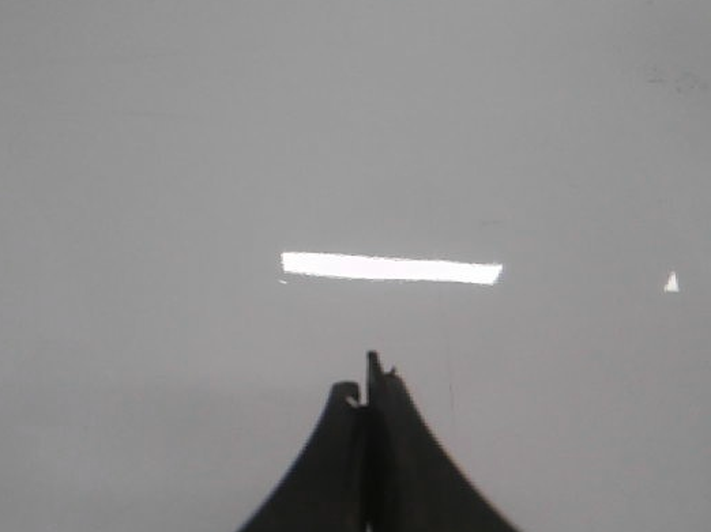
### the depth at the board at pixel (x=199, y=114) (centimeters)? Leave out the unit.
37

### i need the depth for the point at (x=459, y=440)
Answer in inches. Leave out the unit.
14

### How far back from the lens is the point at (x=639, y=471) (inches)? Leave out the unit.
14

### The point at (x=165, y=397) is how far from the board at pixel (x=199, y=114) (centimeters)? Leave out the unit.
16

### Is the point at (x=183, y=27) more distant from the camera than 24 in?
no

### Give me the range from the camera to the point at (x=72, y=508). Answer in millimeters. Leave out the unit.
354

